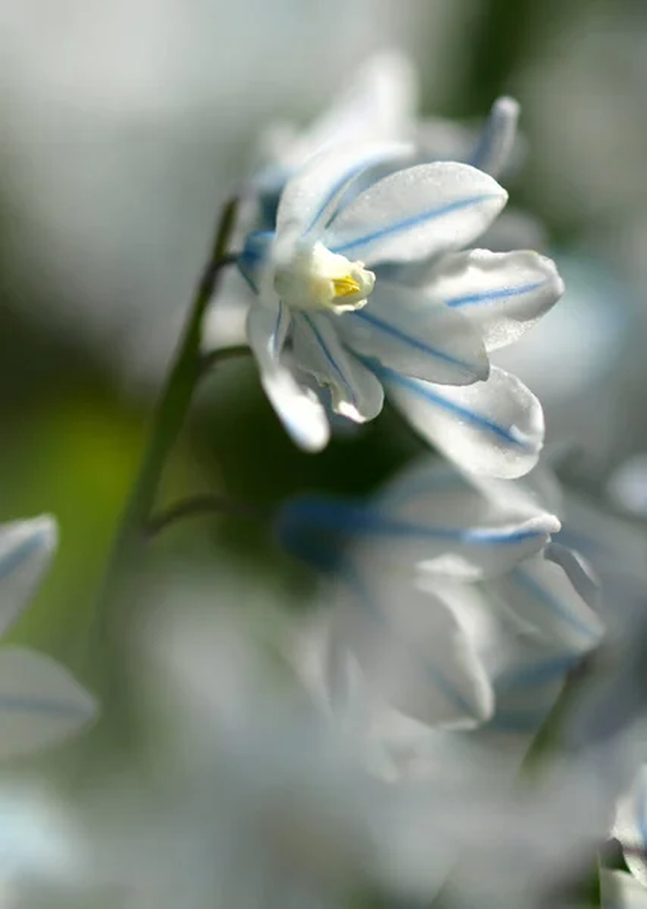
Edge to edge, how wide is the white flower seen at <397, 308>? -> Looks like 2.5 centimetres.
How long does the curved petal seen at <409, 538> measure from end to end? -> I'd say 1.9 centimetres.
Width of the blurred white flower seen at <435, 603> please. -> Close to 2.4 centimetres.
How far is the flower center from me, looking through this camera? -> Roughly 17.2 centimetres.
